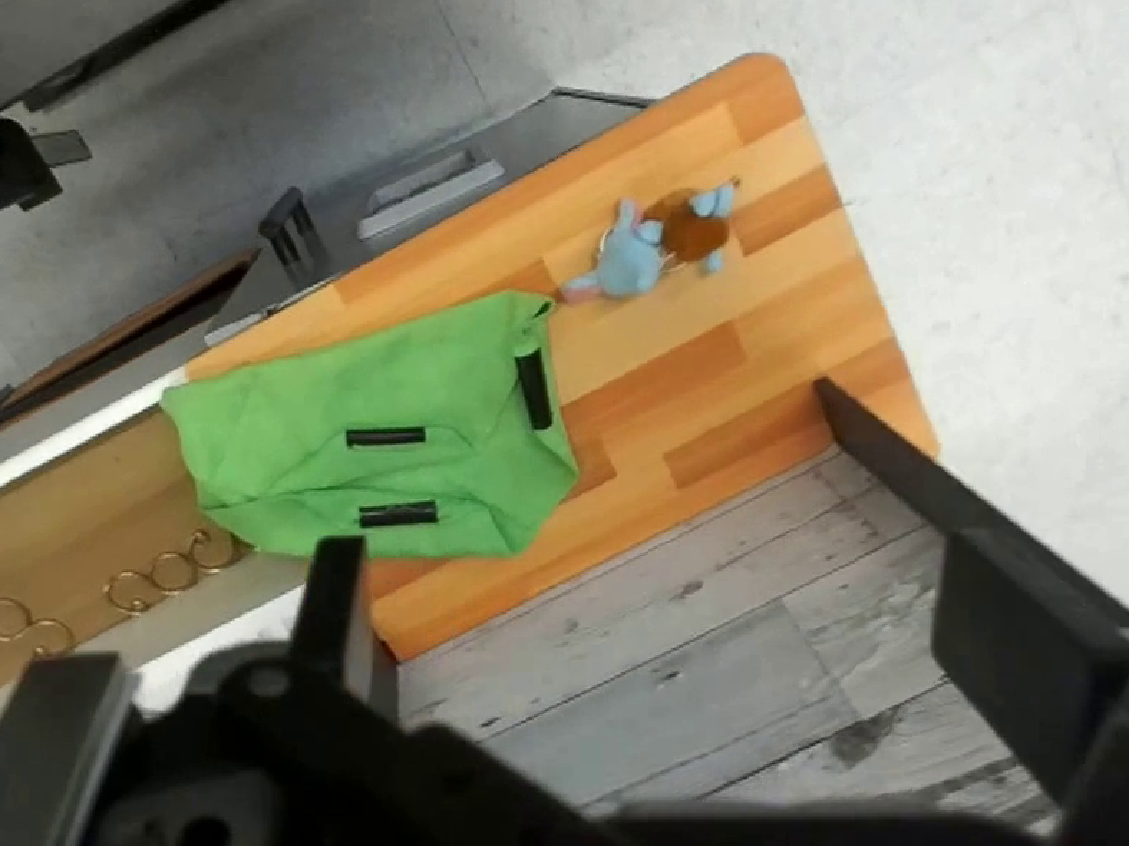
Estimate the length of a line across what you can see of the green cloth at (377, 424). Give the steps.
Real size ≈ 13.9 cm
Endpoints: (353, 340), (415, 555)
Size in the image = sqrt((415 - 353)^2 + (555 - 340)^2) = 224 px
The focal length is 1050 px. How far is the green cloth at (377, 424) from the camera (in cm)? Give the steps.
Distance from the camera = focal length * real size / size in the image = 1050 * 13.9 / 224 = 65.2 cm
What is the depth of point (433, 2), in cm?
110.5
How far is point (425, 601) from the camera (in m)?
0.70
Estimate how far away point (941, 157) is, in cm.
119.1
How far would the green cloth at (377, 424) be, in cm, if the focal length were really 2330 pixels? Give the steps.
Distance from the camera = focal length * real size / size in the image = 2330 * 13.9 / 224 = 144.6 cm
